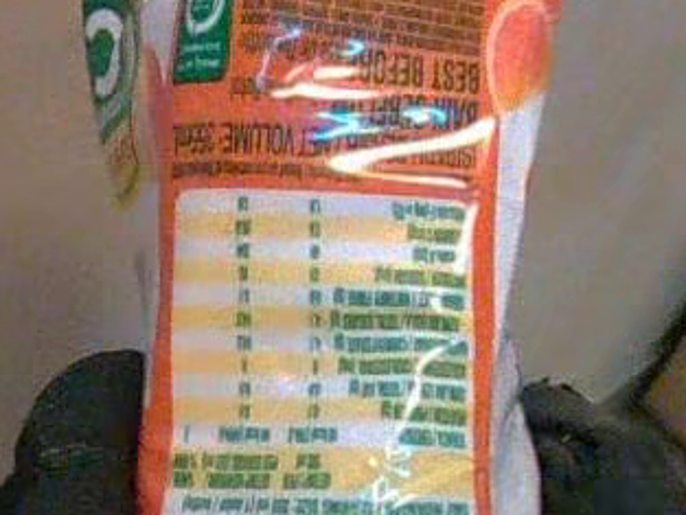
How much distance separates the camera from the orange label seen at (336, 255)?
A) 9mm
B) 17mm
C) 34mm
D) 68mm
D
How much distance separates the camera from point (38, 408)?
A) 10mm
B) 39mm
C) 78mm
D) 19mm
C
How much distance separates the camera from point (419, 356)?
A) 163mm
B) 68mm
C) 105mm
B
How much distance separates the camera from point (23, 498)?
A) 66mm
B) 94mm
A
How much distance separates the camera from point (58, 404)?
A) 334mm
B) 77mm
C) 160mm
B
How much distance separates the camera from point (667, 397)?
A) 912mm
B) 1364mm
A
